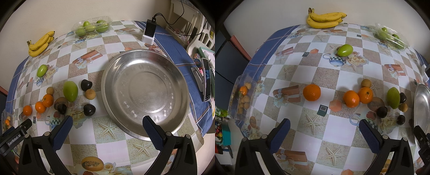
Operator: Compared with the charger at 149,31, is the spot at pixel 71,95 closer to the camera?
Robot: Yes
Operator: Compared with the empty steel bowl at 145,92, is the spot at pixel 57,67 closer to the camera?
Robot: No
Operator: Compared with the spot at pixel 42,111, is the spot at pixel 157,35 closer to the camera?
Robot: No
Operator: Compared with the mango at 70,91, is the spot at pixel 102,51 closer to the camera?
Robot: No
